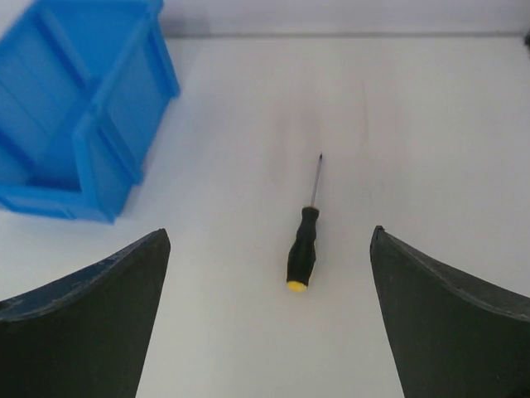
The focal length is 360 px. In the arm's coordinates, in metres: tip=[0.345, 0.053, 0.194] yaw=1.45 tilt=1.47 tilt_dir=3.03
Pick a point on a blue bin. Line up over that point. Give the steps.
Blue bin: pixel (43, 126)
Going straight down, the gripper lands at: (286, 335)
Gap right in the picture ≈ -0.282 m
Gap up in the picture ≈ 0.235 m
Picture right, in the arm's axes = (cos(yaw), sin(yaw)) = (cos(1.45), sin(1.45)) = (0.121, 0.993)
Picture up, in the arm's axes = (-sin(yaw), cos(yaw)) = (-0.993, 0.121)
Move = gap right × picture right + gap up × picture up = -0.282 × (0.121, 0.993) + 0.235 × (-0.993, 0.121) = (-0.267, -0.252) m
New position = tip + move = (0.345, 0.053) + (-0.267, -0.252) = (0.078, -0.199) m
Distance to move = √((-0.267)² + (-0.252)²) = 0.367 m
Lined up already (within 0.02 m)? 0.367 ≥ 0.02, so no
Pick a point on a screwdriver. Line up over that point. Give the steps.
Screwdriver: pixel (301, 254)
Going straight down, the gripper lands at: (286, 335)
Gap right in the picture ≈ 0.015 m
Gap up in the picture ≈ 0.064 m
Picture right, in the arm's axes = (cos(yaw), sin(yaw)) = (cos(1.45), sin(1.45)) = (0.121, 0.993)
Picture up, in the arm's axes = (-sin(yaw), cos(yaw)) = (-0.993, 0.121)
Move = gap right × picture right + gap up × picture up = 0.015 × (0.121, 0.993) + 0.064 × (-0.993, 0.121) = (-0.062, 0.023) m
New position = tip + move = (0.345, 0.053) + (-0.062, 0.023) = (0.283, 0.076) m
Distance to move = √((-0.062)² + 0.023²) = 0.066 m
Lined up already (within 0.02 m)? 0.066 ≥ 0.02, so no
